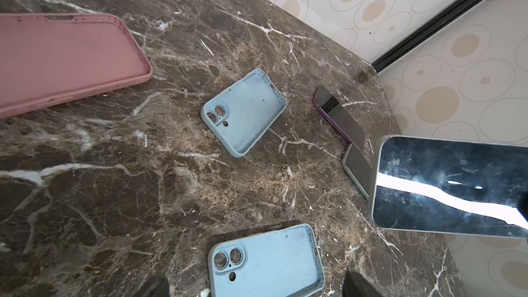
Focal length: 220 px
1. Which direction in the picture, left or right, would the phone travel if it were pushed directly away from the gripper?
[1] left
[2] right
[2]
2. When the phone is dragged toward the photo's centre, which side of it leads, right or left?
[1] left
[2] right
[1]
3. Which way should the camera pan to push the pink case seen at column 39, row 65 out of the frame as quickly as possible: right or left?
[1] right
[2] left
[1]
